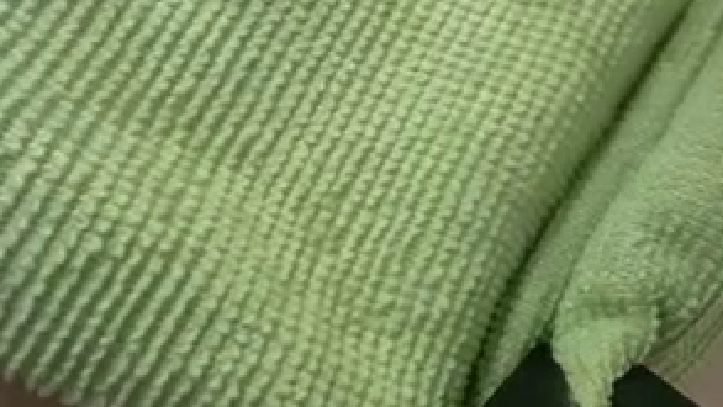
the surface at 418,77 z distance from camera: 10 cm.
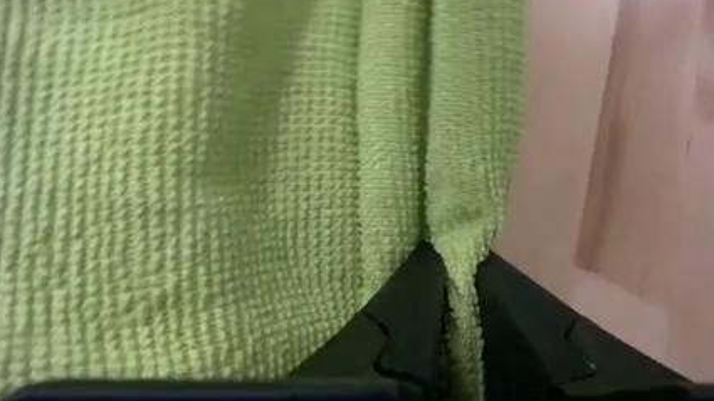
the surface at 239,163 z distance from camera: 9 cm.
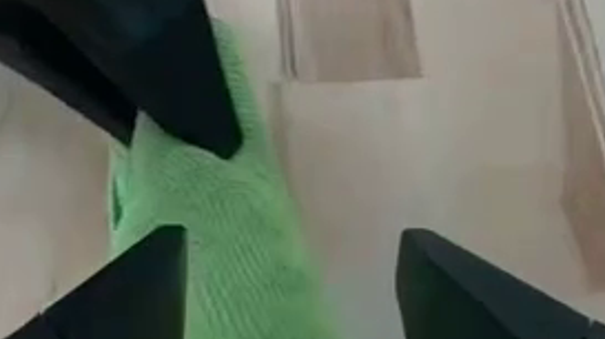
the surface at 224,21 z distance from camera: 21 cm.
